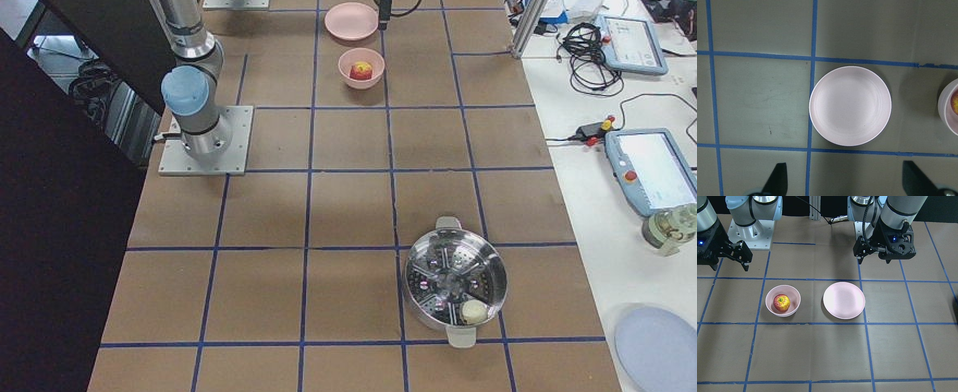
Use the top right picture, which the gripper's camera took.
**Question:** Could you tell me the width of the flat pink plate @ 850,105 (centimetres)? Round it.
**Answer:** Best guess: 20 cm.

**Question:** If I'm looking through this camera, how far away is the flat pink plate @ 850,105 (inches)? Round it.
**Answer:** 19 in or so.

